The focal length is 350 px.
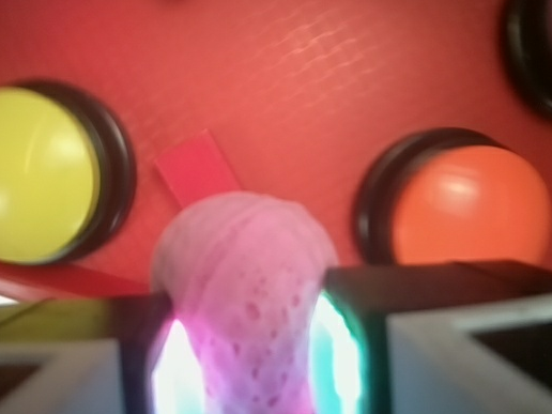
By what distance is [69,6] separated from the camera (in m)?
0.15

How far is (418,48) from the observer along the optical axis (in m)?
0.17

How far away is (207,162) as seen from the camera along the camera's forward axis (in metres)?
0.15

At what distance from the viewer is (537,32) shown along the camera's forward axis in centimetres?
15.4

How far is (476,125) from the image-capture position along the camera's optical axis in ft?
0.59

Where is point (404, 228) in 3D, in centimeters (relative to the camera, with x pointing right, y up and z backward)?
(5.4, -0.9, -15.0)

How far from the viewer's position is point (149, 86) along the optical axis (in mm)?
160

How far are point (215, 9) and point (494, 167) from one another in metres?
0.14

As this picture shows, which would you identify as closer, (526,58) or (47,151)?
(47,151)

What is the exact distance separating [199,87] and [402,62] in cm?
10.0

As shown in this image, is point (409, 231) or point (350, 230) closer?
point (409, 231)

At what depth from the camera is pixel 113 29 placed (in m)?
0.15

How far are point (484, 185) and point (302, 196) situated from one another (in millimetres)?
78

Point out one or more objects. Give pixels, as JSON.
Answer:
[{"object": "pink ball", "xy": [243, 306]}]

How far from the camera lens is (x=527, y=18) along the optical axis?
0.15 meters

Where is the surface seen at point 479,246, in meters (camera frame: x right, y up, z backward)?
(0.086, -0.017, -0.151)

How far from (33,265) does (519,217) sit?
0.22 meters
